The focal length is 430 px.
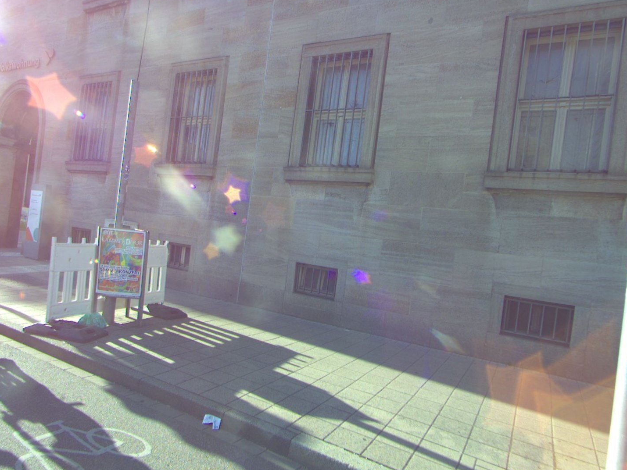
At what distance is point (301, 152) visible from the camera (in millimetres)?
7804

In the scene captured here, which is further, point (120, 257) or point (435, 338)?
point (435, 338)

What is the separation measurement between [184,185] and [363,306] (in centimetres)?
459

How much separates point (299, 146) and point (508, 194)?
3.50 metres

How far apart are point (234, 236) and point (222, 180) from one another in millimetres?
1153

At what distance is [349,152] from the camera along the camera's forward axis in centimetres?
741

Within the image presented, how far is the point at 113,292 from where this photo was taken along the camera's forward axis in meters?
5.55

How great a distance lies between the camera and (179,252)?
9.25 meters

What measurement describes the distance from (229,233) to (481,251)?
457cm

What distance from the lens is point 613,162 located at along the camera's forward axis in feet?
19.2

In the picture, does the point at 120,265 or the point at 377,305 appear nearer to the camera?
the point at 120,265

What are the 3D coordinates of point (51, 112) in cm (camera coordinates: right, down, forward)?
(-725, -329, 1150)

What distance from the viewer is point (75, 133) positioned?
1088 centimetres

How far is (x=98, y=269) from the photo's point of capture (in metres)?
5.55

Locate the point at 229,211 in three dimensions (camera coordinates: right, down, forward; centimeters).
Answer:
(-169, -45, 852)

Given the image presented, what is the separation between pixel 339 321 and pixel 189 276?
11.2ft

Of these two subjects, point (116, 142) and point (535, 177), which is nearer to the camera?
point (535, 177)

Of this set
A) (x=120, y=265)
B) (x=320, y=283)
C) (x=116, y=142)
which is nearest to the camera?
(x=120, y=265)

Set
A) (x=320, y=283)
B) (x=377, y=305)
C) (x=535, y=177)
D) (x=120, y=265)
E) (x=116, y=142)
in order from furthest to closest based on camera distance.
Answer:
(x=116, y=142), (x=320, y=283), (x=377, y=305), (x=535, y=177), (x=120, y=265)

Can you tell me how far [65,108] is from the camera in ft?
36.9

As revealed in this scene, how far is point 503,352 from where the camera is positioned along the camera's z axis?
6.21 meters

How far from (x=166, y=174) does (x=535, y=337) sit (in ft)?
24.3

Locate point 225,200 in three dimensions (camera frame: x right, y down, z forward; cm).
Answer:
(-178, -67, 858)
